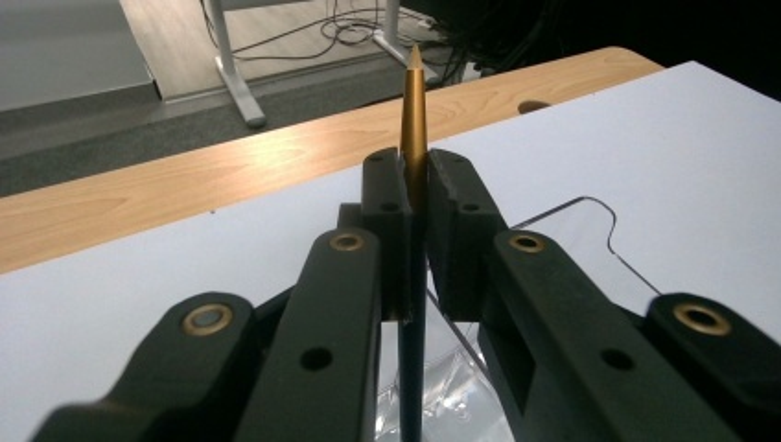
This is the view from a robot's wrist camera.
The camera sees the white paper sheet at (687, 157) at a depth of 36 cm.
